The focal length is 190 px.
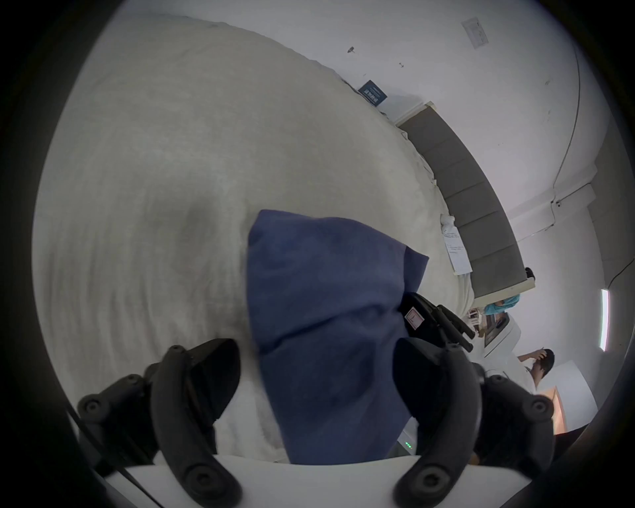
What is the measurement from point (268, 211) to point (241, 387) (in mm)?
125

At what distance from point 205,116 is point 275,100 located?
127 mm

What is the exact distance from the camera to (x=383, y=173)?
363 mm

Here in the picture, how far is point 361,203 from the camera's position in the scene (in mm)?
250

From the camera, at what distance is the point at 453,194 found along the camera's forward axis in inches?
28.59

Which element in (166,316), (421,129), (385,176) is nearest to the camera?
(166,316)

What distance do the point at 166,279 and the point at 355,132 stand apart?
41.9 cm

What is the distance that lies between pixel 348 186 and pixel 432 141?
99.6cm

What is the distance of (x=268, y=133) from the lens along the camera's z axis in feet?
0.56

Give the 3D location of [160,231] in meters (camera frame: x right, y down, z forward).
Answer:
(-0.092, -0.013, 0.084)

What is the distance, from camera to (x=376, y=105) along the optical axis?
0.92 meters

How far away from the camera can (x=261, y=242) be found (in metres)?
0.13

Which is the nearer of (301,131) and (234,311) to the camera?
(234,311)

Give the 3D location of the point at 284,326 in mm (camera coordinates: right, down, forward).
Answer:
(-22, 47, 115)

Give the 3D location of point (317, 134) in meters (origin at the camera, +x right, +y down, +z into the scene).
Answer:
(-0.001, -0.174, 0.236)

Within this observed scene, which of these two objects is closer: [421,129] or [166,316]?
[166,316]

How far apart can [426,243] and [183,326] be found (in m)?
0.49

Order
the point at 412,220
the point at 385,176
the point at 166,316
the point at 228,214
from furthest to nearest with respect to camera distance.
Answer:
the point at 412,220
the point at 385,176
the point at 228,214
the point at 166,316

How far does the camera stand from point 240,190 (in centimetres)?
13.0

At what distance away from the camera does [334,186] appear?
21.8 centimetres

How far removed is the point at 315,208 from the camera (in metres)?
0.18

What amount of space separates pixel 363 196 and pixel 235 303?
22.7 cm

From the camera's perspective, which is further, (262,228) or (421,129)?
(421,129)
